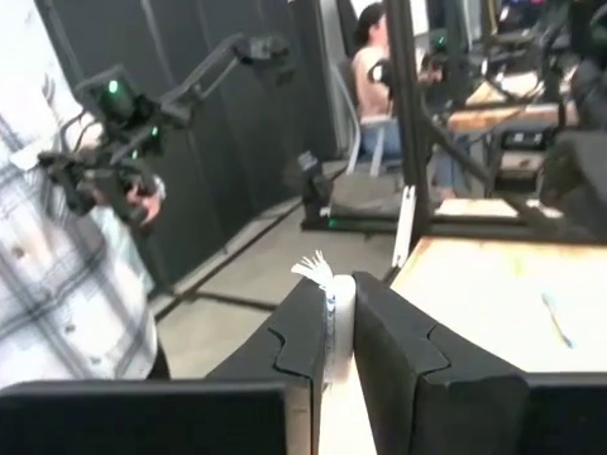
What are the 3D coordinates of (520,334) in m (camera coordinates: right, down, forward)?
(0.276, 0.136, 0.519)

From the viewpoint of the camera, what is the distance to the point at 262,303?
7.318ft

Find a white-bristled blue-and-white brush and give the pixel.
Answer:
[328, 310]

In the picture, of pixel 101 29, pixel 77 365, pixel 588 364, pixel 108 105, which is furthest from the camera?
pixel 101 29

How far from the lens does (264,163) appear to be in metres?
3.29

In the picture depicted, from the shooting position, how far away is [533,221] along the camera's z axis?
696 millimetres

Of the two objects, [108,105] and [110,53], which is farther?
[110,53]

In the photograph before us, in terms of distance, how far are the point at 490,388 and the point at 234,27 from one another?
10.692 feet

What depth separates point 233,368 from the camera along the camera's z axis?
61mm

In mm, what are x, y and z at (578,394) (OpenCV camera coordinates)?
(23, 14, 34)

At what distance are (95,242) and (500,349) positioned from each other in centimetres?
60.8

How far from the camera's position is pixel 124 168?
0.58 meters

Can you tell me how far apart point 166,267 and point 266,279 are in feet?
2.09

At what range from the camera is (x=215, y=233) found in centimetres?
289.2

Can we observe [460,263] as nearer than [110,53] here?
Yes

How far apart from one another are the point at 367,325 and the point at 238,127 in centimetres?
307.6

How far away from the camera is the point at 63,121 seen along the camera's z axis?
0.60m

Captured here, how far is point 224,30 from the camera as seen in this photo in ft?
9.31

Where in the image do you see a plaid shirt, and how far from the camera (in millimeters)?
(17,253), 551 millimeters
